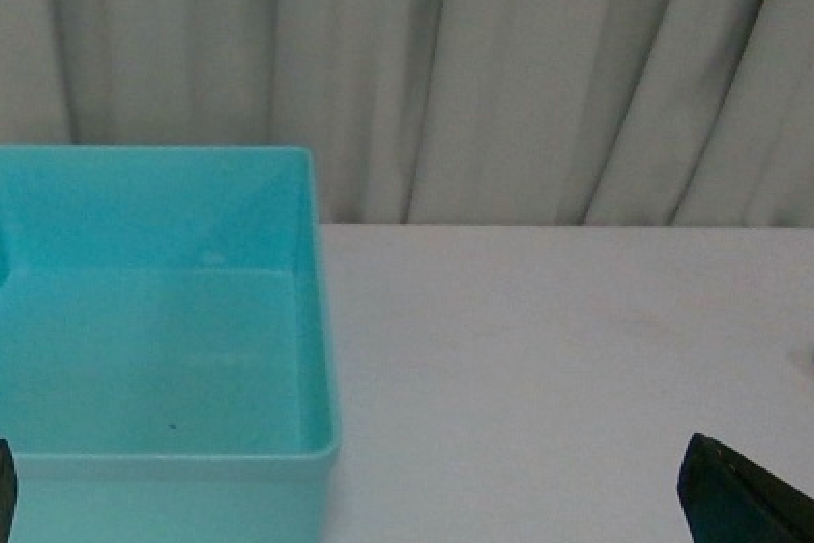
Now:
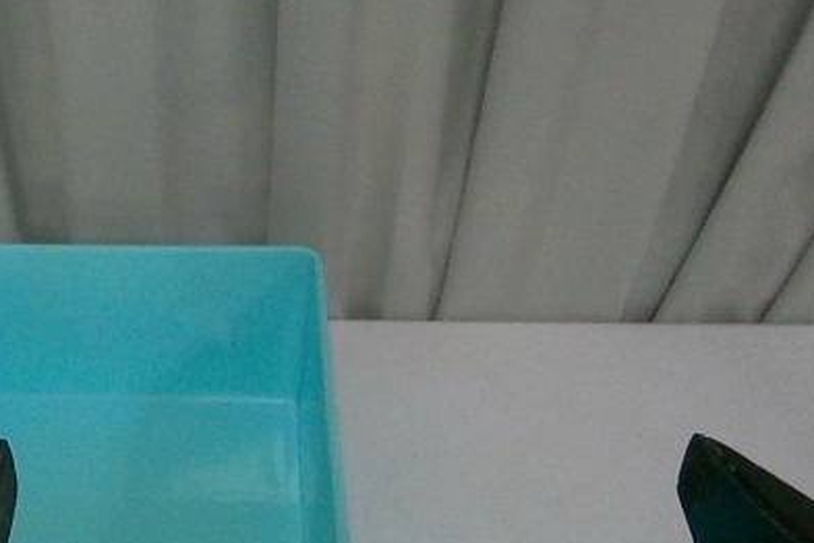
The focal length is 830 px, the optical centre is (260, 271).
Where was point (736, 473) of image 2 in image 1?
on the gripper
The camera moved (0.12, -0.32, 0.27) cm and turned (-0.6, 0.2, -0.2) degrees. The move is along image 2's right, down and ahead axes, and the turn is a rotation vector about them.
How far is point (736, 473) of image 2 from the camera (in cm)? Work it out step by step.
Same point in image 1: it moves with the camera, so can't triangulate
Depth by eye ≈ 9.1 cm
